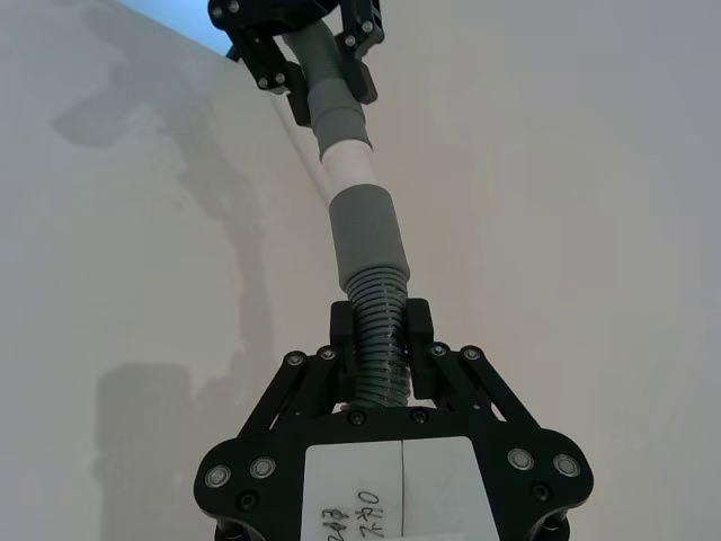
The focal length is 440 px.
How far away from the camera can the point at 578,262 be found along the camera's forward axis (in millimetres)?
402

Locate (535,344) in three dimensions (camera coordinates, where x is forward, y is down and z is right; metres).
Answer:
(0.404, 0.068, 0.158)

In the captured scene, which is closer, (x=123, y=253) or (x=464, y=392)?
(x=464, y=392)

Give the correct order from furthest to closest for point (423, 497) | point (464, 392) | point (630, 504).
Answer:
point (630, 504), point (464, 392), point (423, 497)

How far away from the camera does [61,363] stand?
0.855 ft

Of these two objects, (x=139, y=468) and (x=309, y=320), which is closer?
(x=139, y=468)

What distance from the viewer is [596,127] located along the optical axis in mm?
434

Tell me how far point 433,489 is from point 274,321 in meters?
0.279

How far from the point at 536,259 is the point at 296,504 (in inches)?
14.58

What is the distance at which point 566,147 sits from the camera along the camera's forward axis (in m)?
0.433

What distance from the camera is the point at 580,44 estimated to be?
0.460 meters

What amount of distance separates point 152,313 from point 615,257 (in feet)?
1.271

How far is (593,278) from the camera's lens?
1.299ft

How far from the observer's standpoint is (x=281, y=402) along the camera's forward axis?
135 mm

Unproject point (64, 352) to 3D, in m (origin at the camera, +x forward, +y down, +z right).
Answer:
(0.265, 0.049, -0.180)

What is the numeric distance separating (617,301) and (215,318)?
0.340 meters

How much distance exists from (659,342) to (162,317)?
1.310ft

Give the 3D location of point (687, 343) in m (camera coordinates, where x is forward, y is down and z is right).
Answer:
(0.369, 0.061, 0.273)

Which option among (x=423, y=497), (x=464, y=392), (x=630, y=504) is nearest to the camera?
(x=423, y=497)

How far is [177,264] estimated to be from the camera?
34.3 cm

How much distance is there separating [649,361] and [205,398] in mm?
356

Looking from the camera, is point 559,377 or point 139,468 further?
point 559,377

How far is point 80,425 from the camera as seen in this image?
0.798 feet
